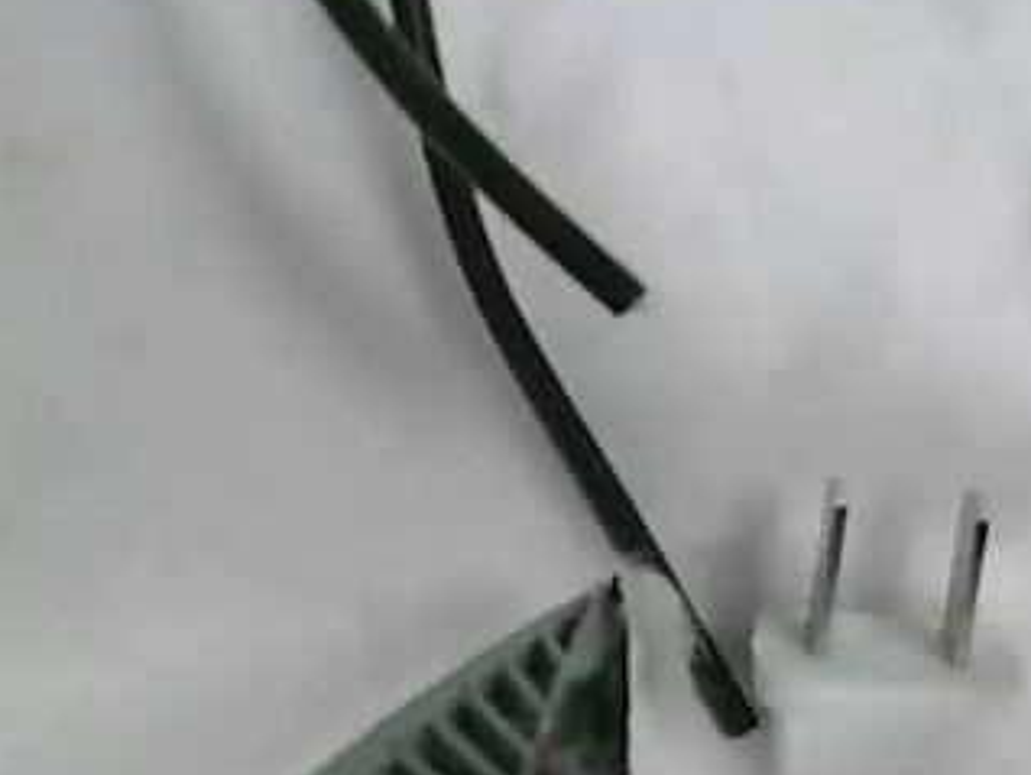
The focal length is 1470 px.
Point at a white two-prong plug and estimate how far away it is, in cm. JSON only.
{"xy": [886, 708], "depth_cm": 13.6}
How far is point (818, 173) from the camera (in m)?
0.132
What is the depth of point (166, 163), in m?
0.127
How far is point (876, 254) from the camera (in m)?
0.134
